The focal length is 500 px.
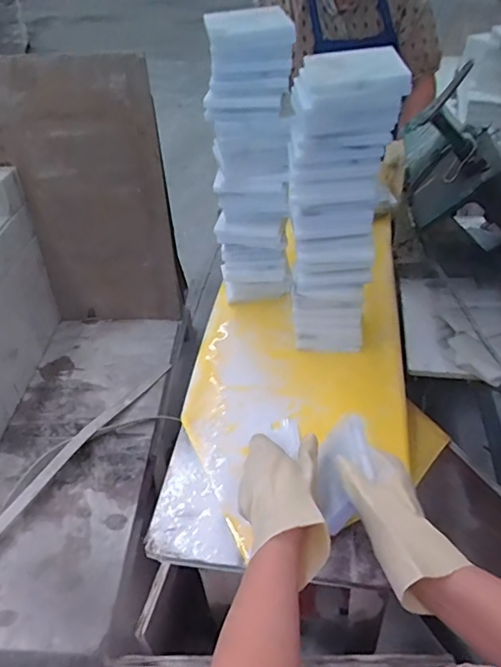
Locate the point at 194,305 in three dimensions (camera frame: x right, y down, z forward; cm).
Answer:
(-21.4, -10.8, 192.9)

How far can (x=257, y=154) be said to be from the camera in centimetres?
66.6

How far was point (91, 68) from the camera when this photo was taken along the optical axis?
123.8 cm

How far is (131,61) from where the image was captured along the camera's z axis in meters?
1.261

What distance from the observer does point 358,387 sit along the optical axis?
2.521ft

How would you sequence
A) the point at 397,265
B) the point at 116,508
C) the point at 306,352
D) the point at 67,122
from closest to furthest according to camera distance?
the point at 306,352 → the point at 397,265 → the point at 116,508 → the point at 67,122

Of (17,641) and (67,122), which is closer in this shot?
(17,641)

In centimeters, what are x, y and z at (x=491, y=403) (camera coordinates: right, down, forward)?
(63.5, 18.4, 132.0)

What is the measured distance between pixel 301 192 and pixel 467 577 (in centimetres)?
43.8

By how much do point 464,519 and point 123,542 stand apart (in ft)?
2.374

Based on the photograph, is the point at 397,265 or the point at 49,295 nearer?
the point at 397,265

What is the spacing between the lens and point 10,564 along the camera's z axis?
112.3 cm

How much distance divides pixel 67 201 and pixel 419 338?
1107 millimetres

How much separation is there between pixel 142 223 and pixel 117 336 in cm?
38.0

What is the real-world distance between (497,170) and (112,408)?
1118 mm

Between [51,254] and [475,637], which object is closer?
[475,637]

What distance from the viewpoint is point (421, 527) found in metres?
0.446

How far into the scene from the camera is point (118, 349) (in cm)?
158.5

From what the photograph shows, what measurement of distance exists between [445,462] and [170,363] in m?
0.884

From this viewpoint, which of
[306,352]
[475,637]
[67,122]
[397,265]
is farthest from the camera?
[67,122]

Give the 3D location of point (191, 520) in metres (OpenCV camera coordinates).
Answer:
(-0.071, 0.227, 0.605)

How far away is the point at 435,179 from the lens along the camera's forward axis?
72.3cm

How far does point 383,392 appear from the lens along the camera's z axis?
29.59 inches
